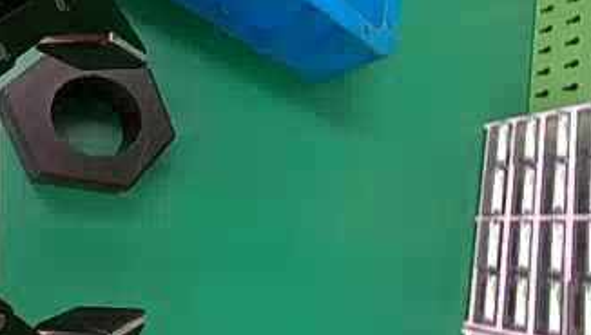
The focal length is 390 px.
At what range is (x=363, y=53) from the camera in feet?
1.136

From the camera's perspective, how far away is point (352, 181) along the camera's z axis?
0.447m

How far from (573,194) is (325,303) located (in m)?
0.363

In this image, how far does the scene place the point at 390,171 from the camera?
48.7cm

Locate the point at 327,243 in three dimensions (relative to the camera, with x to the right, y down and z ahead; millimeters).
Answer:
(34, 82, 414)

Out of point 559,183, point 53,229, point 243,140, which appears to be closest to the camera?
point 53,229

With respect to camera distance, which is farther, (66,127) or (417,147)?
(417,147)

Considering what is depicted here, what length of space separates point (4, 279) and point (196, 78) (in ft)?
0.663

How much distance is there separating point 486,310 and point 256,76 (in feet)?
1.465

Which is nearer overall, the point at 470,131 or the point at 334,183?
the point at 334,183

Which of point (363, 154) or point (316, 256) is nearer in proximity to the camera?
point (316, 256)

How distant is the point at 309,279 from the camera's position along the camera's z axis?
39.5cm

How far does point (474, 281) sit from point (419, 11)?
0.403 meters

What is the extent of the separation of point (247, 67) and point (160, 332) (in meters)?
0.244

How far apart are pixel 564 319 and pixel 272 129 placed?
0.423 metres

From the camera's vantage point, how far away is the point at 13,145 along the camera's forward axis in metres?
0.267

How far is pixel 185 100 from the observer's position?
1.128 feet

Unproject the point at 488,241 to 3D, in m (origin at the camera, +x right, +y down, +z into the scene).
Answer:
(0.286, 0.110, 0.555)

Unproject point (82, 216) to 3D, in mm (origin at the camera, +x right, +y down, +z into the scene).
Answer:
(-151, 35, 287)

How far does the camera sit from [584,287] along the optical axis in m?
0.441

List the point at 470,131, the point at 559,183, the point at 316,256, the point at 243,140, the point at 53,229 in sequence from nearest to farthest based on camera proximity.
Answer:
the point at 53,229, the point at 243,140, the point at 316,256, the point at 559,183, the point at 470,131

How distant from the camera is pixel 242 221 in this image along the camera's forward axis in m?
0.359

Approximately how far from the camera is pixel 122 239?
11.79 inches
